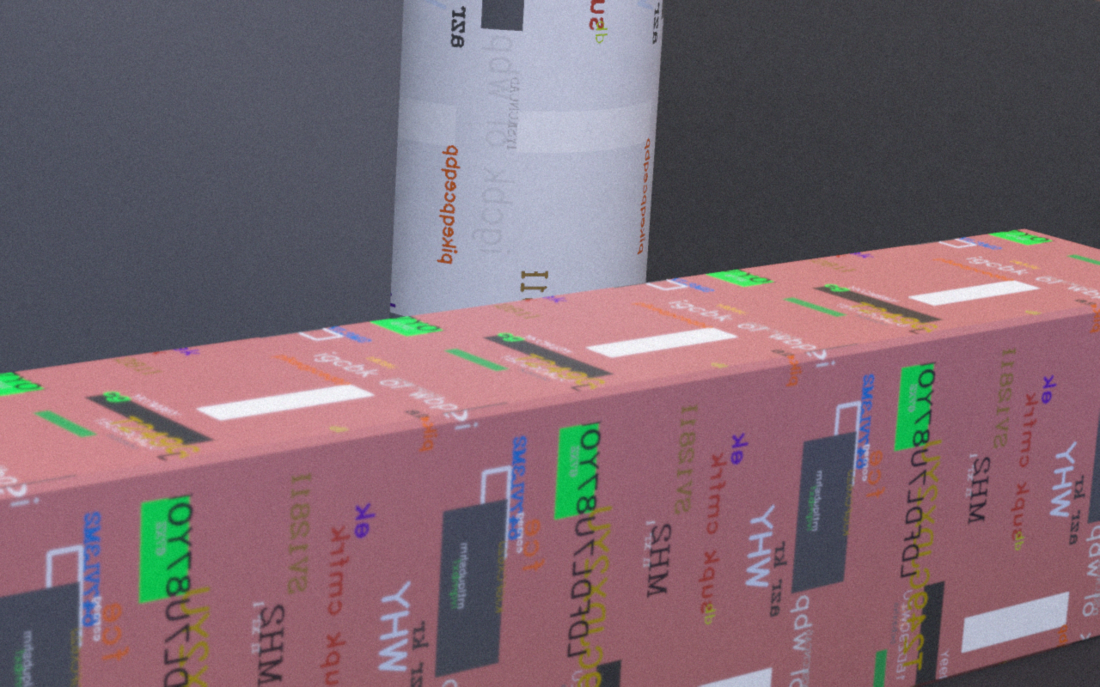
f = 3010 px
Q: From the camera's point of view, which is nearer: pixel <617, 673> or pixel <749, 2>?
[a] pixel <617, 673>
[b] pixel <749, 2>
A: a
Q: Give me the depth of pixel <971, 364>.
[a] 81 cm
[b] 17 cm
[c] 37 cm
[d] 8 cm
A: c
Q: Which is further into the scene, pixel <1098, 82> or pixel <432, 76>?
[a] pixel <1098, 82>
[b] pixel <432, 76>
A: a
